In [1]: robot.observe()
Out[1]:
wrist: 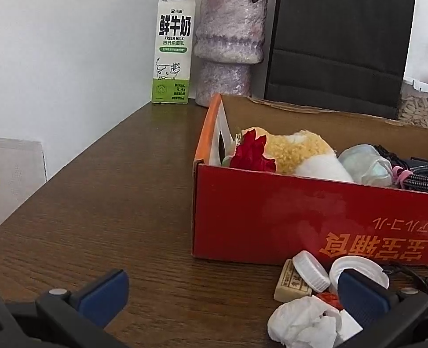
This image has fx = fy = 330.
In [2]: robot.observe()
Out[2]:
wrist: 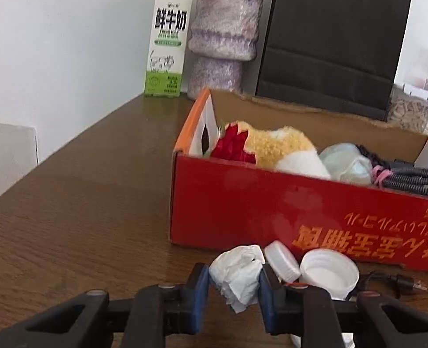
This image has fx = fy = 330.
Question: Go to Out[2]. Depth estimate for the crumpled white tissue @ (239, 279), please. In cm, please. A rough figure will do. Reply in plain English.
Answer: I'd say 13 centimetres.

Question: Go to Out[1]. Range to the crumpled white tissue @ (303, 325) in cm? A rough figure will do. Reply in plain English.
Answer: I'd estimate 15 centimetres.

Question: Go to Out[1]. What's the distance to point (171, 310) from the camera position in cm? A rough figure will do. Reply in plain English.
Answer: Approximately 18 centimetres.

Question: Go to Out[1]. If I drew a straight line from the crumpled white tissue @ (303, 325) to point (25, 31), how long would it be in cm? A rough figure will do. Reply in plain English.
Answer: Roughly 89 centimetres in a straight line.

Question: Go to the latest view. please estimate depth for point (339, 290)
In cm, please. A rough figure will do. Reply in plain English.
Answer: Roughly 19 centimetres.

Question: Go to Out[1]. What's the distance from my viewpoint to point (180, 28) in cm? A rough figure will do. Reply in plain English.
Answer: Point (180, 28) sits about 58 centimetres away.

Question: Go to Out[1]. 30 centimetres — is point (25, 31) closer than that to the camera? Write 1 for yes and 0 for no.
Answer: 0

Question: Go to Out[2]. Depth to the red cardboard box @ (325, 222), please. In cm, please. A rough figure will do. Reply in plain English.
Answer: Maybe 21 centimetres.

